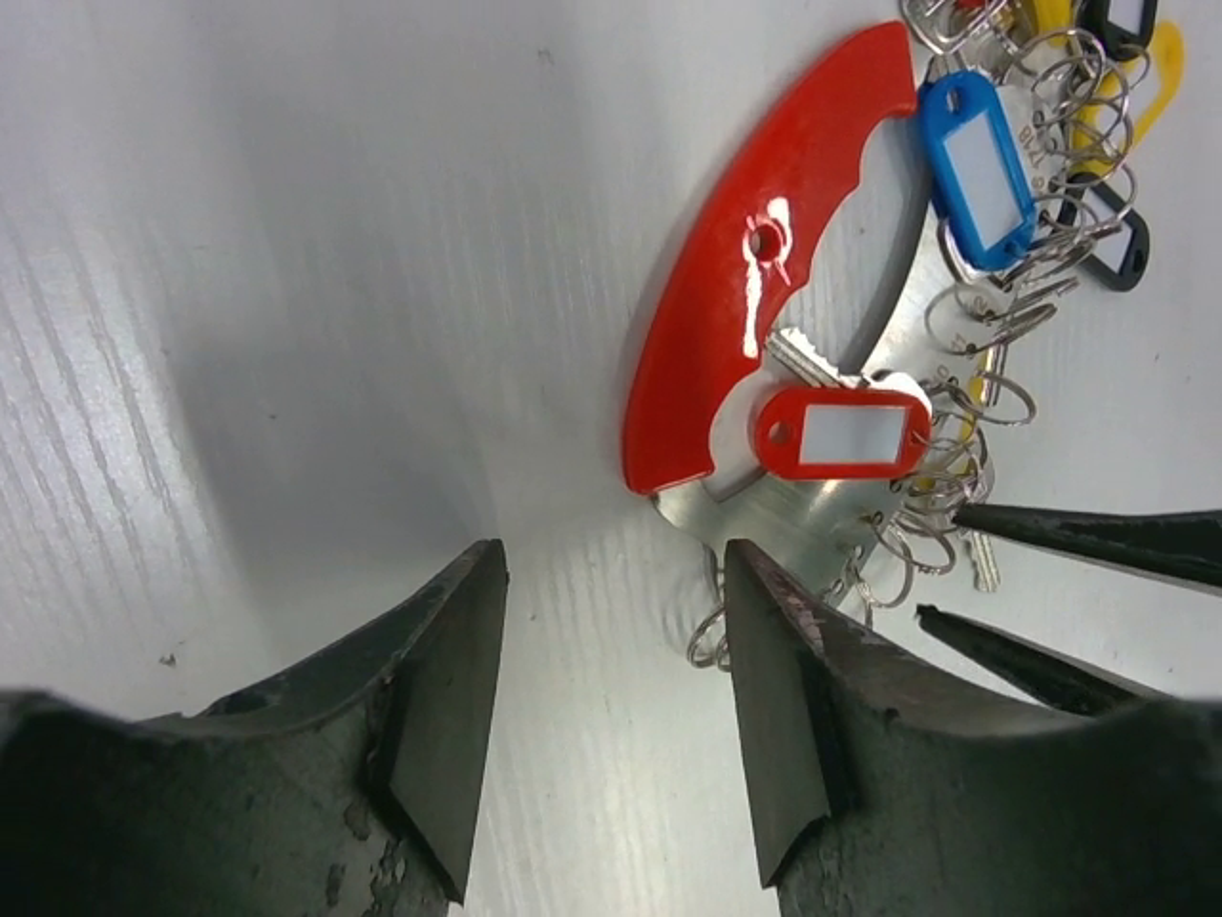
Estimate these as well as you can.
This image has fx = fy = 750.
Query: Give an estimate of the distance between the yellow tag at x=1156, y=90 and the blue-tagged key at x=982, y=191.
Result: Around 80 mm
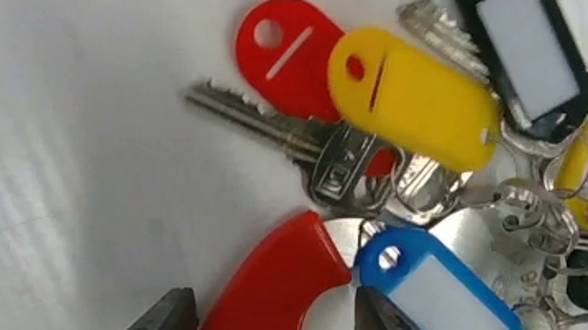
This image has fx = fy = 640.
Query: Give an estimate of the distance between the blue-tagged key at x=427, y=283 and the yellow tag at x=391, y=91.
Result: Around 46 mm
